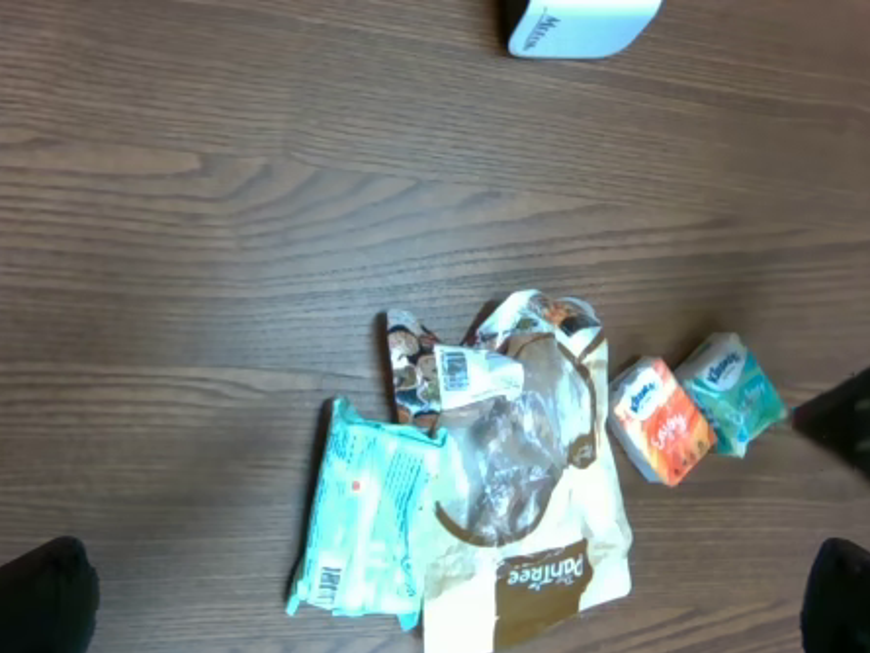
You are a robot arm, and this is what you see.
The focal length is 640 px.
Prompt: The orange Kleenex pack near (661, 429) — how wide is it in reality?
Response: The orange Kleenex pack near (661, 429): about 5.7 centimetres.

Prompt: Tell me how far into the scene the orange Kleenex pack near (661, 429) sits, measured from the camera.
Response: 41.5 centimetres, roughly.

